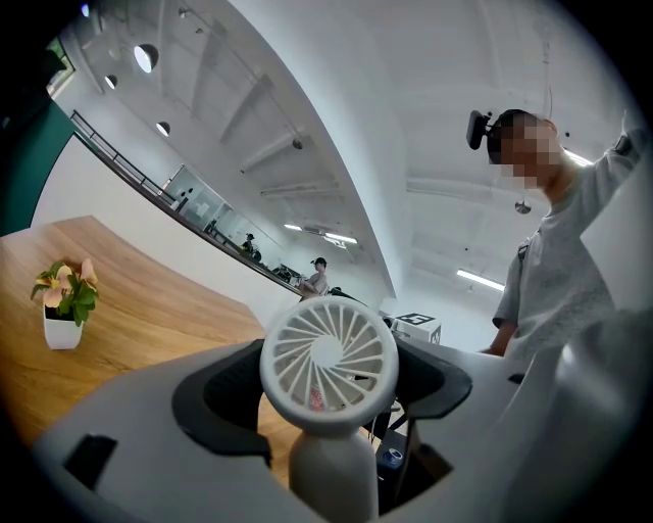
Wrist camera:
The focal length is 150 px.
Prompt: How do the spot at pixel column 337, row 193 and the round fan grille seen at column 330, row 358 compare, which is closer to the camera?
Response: The round fan grille seen at column 330, row 358

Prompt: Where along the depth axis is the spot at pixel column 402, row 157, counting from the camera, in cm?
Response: 198.4 cm

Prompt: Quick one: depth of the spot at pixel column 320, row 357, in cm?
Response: 8.6 cm

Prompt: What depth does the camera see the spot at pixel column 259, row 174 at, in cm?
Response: 483.0 cm

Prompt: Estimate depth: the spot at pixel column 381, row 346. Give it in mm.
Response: 84 mm

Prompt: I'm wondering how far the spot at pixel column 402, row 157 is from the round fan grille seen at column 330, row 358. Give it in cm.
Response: 285.5 cm

